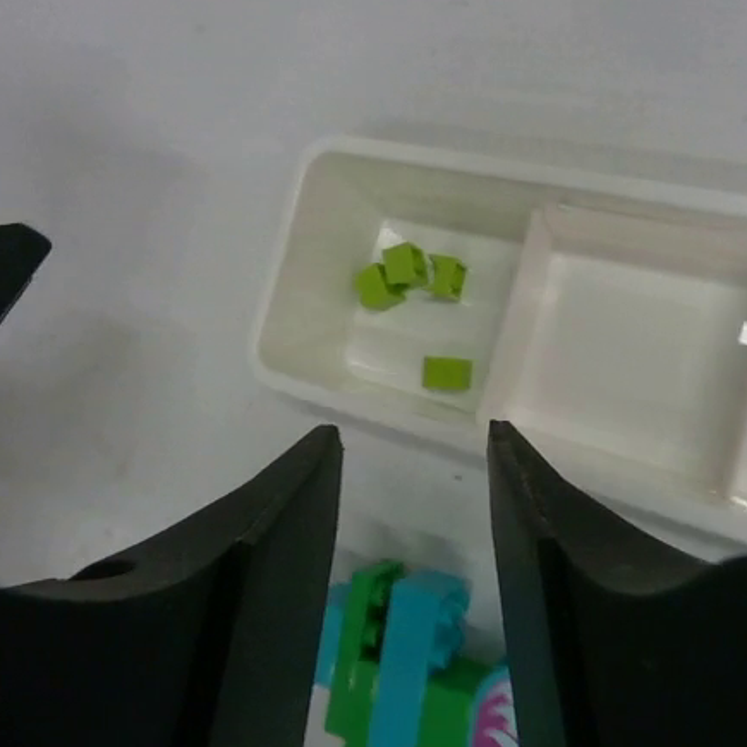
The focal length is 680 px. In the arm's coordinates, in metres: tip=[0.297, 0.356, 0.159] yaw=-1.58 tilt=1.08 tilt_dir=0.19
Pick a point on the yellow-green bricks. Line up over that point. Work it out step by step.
Yellow-green bricks: pixel (409, 270)
Spot straight below the gripper: (543, 450)
Offset right in the picture ~ -0.049 m
Offset up in the picture ~ 0.075 m
Picture right, in the arm's axes = (cos(yaw), sin(yaw)) = (cos(-1.58), sin(-1.58)) = (-0.009, -1.000)
Picture up, in the arm's axes = (-sin(yaw), cos(yaw)) = (1.000, -0.009)
Move = offset right * picture right + offset up * picture up = -0.049 * (-0.009, -1.000) + 0.075 * (1.000, -0.009) = (0.075, 0.048) m
New position = tip + move = (0.297, 0.356) + (0.075, 0.048) = (0.372, 0.404) m
Distance to move = sqrt(0.075**2 + 0.048**2) = 0.089 m
Already lined up (within 0.02 m)? 0.089 >= 0.02, so no
